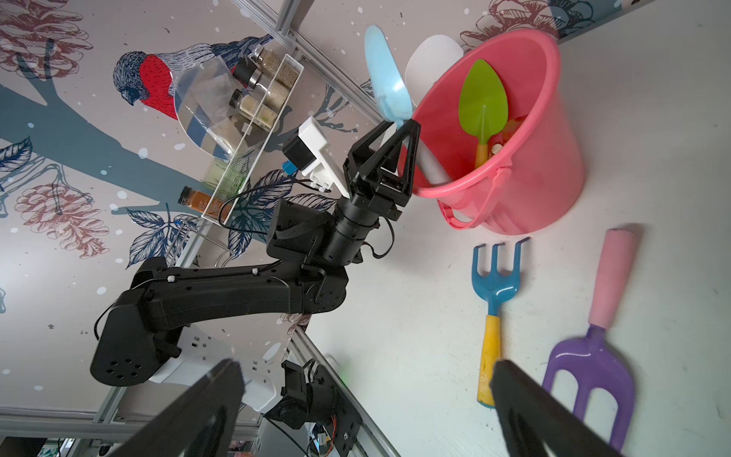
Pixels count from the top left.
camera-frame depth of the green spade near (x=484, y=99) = 379 millimeters
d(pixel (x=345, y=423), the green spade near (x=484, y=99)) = 578 millimeters
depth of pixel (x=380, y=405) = 457 millimeters
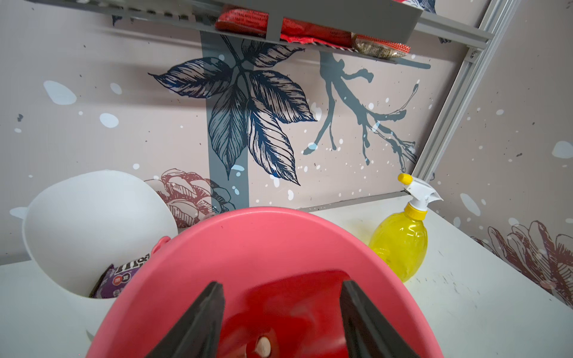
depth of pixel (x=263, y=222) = 220 millimeters
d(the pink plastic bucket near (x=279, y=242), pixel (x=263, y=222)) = 30 millimeters
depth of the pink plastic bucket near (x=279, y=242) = 228 millimeters
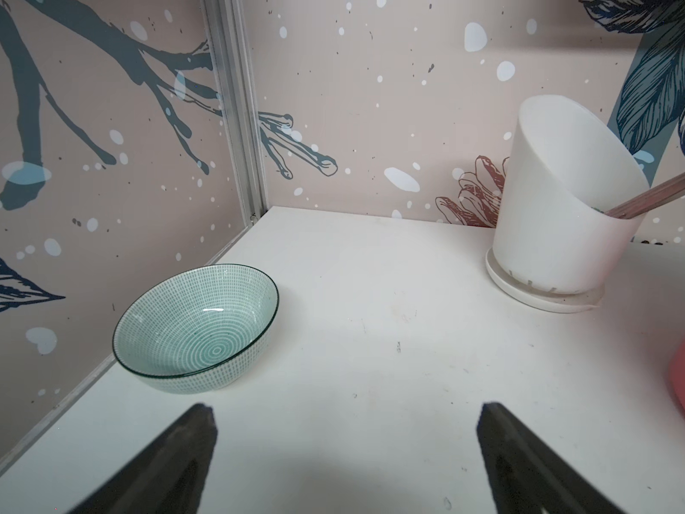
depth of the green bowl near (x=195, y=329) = 256 millimeters
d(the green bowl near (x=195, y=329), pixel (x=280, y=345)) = 75 millimeters
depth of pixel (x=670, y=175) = 408 millimeters
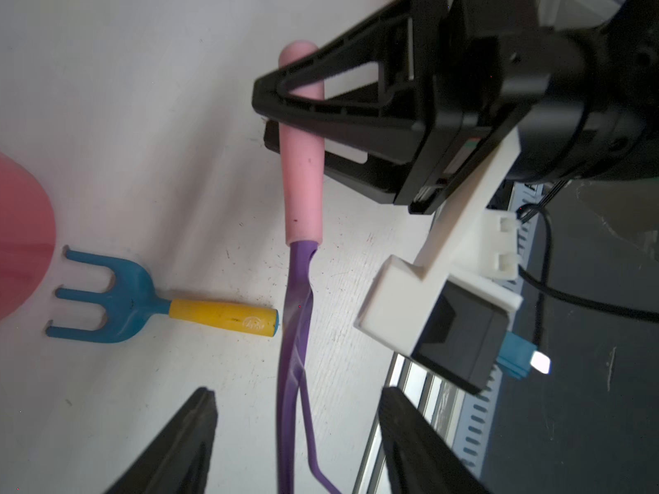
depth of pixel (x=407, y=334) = 102 millimeters
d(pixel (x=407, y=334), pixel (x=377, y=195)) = 80 millimeters
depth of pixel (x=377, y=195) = 160 millimeters
